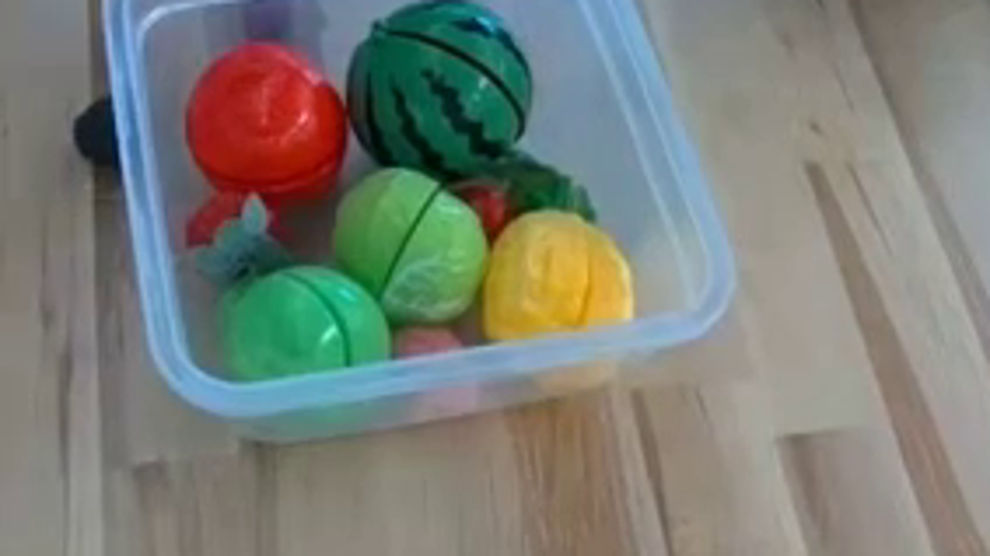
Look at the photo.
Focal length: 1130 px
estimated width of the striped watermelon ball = 63 mm.
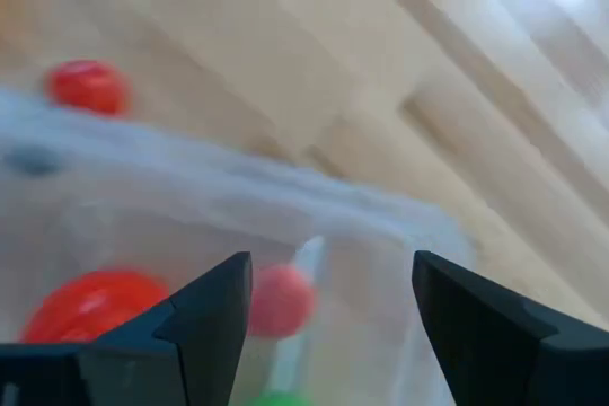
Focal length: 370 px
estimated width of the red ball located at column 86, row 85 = 19 mm.
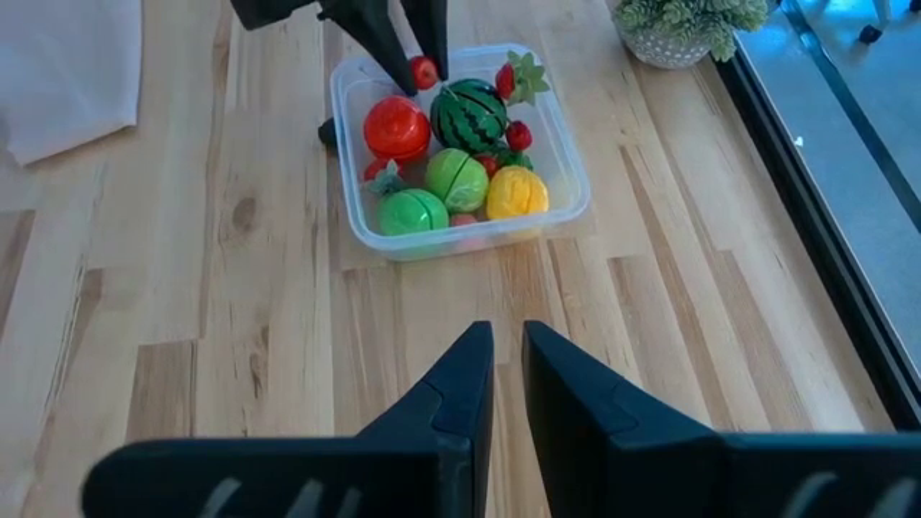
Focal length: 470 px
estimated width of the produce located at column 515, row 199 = 47 mm.
